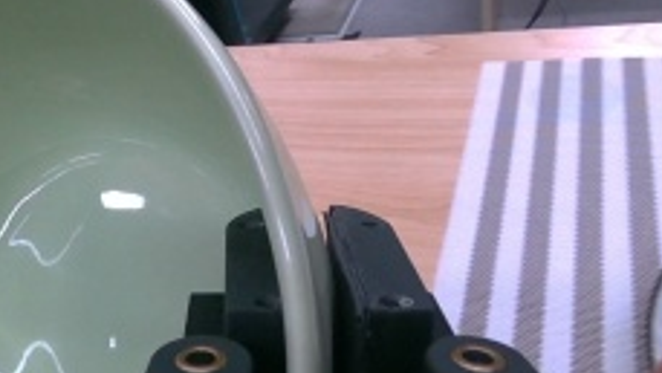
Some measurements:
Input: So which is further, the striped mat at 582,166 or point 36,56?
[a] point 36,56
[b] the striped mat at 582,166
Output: b
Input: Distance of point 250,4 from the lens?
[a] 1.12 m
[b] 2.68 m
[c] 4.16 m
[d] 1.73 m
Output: d
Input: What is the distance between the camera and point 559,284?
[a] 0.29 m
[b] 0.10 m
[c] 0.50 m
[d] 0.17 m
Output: a
